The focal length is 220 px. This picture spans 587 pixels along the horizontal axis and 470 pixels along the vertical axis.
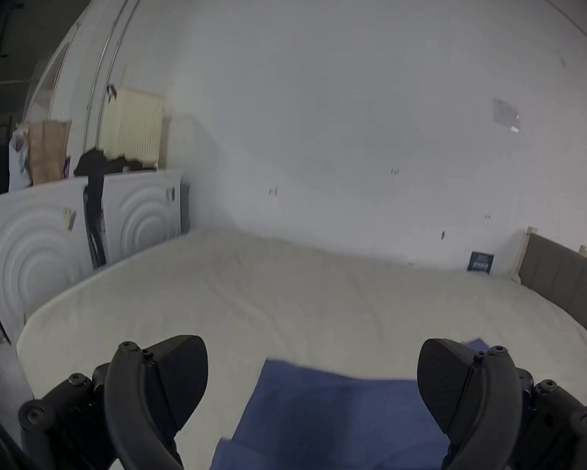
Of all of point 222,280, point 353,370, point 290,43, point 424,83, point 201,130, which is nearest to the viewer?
point 353,370

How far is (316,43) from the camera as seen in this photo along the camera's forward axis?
3.019ft

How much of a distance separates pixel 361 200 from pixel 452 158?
1.833ft

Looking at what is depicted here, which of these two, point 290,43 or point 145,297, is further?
point 290,43

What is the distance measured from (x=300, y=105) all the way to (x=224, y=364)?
1.18 m

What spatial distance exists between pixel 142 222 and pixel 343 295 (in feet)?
3.42

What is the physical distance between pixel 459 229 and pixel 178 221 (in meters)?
1.67

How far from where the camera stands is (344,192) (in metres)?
1.10

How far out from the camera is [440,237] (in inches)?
39.43

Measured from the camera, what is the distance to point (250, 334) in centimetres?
47.9

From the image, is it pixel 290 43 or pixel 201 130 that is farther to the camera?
pixel 201 130

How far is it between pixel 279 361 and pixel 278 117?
3.757 feet

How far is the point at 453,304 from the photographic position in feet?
2.07

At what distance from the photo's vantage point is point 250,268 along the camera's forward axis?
0.81 metres

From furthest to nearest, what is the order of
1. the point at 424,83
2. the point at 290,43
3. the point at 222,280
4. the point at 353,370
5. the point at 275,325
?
1. the point at 290,43
2. the point at 424,83
3. the point at 222,280
4. the point at 275,325
5. the point at 353,370

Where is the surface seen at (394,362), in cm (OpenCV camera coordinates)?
(22.4, 29.5, 40.7)

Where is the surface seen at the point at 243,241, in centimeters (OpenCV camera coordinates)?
(-25.5, 3.1, 109.4)

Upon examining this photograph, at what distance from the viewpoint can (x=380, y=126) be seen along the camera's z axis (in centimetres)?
96.2

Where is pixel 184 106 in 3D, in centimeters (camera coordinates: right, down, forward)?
(-78.5, -88.7, 124.5)

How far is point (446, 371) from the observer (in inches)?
2.40

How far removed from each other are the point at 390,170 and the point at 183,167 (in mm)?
1311

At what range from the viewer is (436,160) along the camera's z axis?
0.92 m

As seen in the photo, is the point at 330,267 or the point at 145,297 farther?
the point at 330,267
